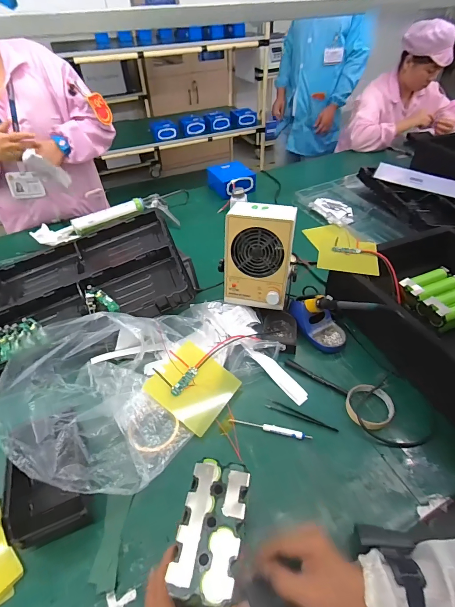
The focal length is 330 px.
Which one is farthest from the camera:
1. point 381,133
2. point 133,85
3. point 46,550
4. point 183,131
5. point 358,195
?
point 133,85

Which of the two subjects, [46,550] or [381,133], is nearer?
[46,550]

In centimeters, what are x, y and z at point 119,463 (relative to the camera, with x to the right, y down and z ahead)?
(-16.6, 24.7, 50.5)

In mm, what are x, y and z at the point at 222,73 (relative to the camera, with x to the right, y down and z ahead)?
(-31, -1564, 2222)

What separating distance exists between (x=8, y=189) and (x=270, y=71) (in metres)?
2.148

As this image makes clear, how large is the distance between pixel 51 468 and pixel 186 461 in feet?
0.670

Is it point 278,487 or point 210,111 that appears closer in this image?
point 278,487

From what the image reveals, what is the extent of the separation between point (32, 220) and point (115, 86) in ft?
5.582

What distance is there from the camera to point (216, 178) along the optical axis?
1.201 meters

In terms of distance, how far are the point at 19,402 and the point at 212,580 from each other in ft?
1.316

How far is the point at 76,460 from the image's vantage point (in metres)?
0.486

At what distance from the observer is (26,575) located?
0.445 m

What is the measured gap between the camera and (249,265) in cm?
70.4

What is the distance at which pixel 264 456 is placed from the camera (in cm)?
54.7

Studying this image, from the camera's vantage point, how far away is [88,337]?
2.108ft

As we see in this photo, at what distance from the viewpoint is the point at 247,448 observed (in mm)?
561

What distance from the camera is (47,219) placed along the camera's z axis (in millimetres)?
1092

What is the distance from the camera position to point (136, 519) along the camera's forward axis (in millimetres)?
491

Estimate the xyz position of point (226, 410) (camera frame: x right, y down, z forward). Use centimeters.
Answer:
(-0.2, 19.7, 60.3)

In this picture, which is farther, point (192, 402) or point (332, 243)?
point (332, 243)

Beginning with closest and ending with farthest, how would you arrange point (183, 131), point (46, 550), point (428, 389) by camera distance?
point (46, 550), point (428, 389), point (183, 131)

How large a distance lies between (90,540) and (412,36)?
1761 mm

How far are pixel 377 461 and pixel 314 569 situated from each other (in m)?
0.234
